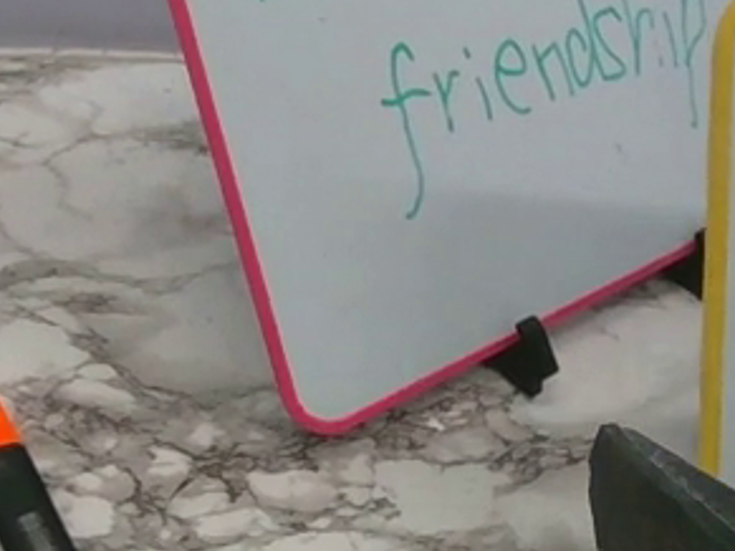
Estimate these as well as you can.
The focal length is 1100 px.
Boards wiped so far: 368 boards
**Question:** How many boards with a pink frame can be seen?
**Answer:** Just one

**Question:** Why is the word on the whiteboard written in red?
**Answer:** The word isn't in red; it's written in green.

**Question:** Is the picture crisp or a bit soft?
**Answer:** The picture is a bit soft and blurry, with fine detail smeared.

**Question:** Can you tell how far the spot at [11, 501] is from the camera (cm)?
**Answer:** 43.5 cm

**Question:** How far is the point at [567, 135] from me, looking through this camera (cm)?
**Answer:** 56.7 cm

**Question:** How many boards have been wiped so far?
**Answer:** 368 boards

